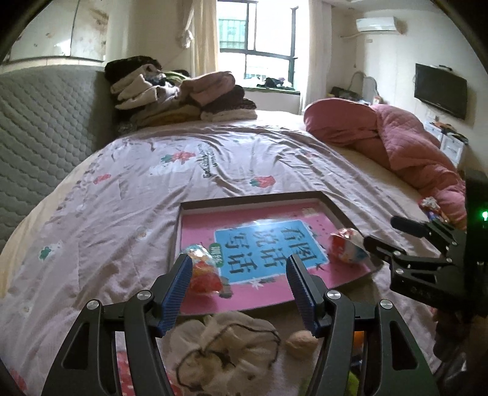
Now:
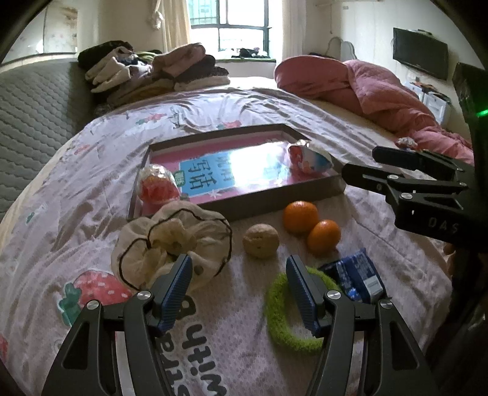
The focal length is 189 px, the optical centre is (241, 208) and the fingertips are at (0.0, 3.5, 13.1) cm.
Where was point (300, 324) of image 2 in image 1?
out of view
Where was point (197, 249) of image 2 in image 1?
[247, 356]
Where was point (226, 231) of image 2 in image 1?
[274, 339]
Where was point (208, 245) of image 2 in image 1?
[259, 355]
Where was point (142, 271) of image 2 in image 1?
[199, 377]
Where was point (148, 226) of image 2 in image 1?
[202, 337]
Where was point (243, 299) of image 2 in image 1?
[281, 389]
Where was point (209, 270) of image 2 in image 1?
[259, 376]
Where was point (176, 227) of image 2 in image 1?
[228, 337]
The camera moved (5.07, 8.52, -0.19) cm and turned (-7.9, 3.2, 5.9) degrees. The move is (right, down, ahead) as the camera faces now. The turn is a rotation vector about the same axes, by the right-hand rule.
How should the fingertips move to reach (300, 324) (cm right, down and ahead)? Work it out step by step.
Match in image 1: out of view, so can't triangulate
Estimated depth ~ 13.4 cm
Right of the camera ~ 5.1 cm
Down from the camera ~ 9.9 cm
From the fingertips = (right, down, depth) - fingertips = (5.1, 9.9, 13.4) - (0.0, 3.5, 13.1) = (5.1, 6.4, 0.3) cm
Is that point where the fingertips would close? no
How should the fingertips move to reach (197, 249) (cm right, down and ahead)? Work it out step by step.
Match in image 1: (247, 356)
Lens distortion: too large to triangulate
Estimated depth ~ 16.1 cm
Right of the camera ~ -3.9 cm
Down from the camera ~ 3.6 cm
From the fingertips = (right, down, depth) - fingertips = (-3.9, 3.6, 16.1) - (0.0, 3.5, 13.1) = (-3.9, 0.1, 3.0) cm
Is that point where the fingertips would close? no
